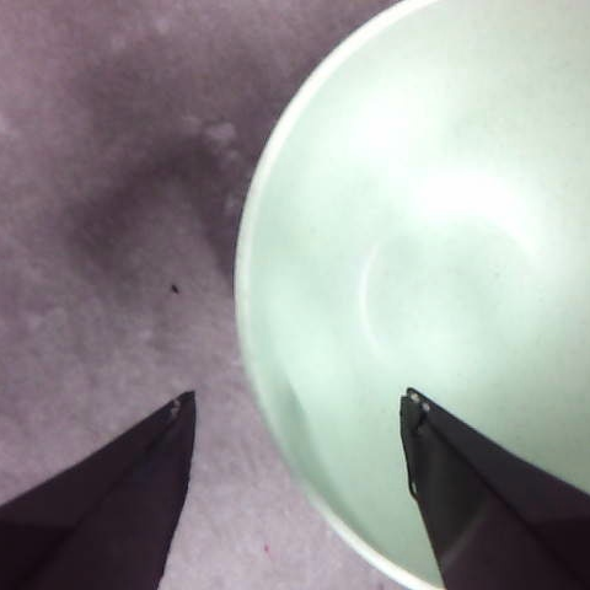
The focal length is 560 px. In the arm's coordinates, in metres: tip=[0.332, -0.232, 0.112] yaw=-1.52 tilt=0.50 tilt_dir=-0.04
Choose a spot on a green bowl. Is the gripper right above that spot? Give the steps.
Green bowl: pixel (464, 224)
Where the gripper would land: (295, 404)
Error right in the picture ~ 0.068 m
Error up in the picture ~ 0.067 m
Picture right, in the arm's axes = (cos(yaw), sin(yaw)) = (cos(-1.52), sin(-1.52)) = (0.051, -0.999)
Picture up, in the arm's axes = (-sin(yaw), cos(yaw)) = (0.999, 0.051)
Move = error right * picture right + error up * picture up = 0.068 * (0.051, -0.999) + 0.067 * (0.999, 0.051) = (0.070, -0.065) m
New position = tip + move = (0.332, -0.232) + (0.070, -0.065) = (0.402, -0.297) m
Length of the move = sqrt(0.070**2 + (-0.065)**2) = 0.096 m
Lined up (within 0.02 m)? 0.096 >= 0.02, so no
